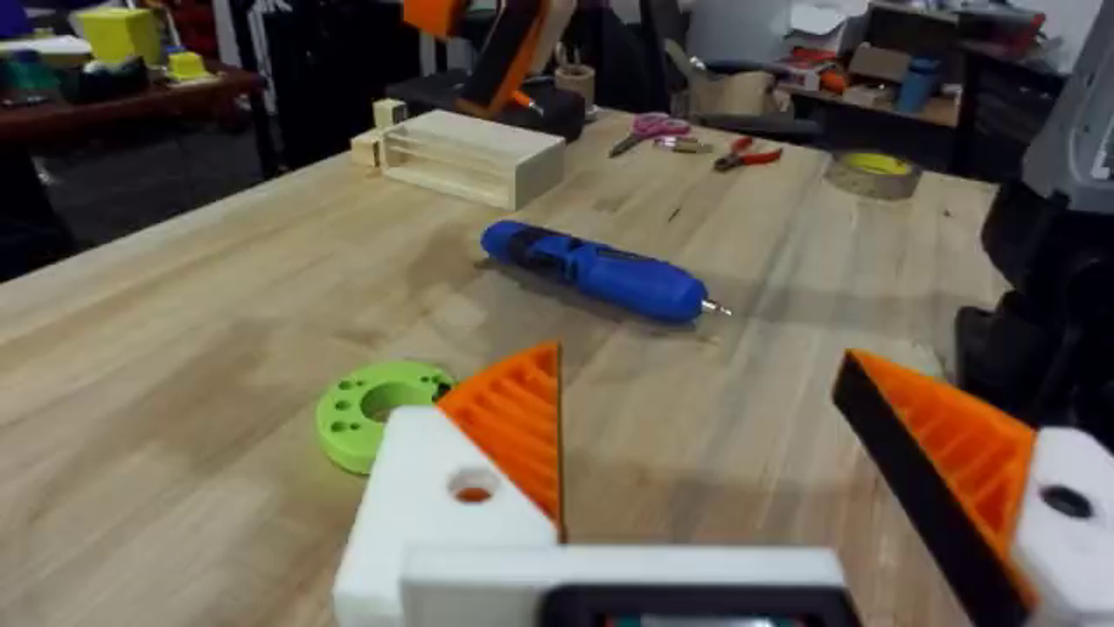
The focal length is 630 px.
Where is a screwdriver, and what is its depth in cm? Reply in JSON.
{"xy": [620, 277], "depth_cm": 50.5}
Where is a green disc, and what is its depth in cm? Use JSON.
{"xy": [385, 385], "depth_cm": 40.5}
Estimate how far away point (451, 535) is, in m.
0.119
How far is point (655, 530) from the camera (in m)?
0.346
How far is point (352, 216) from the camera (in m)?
0.651
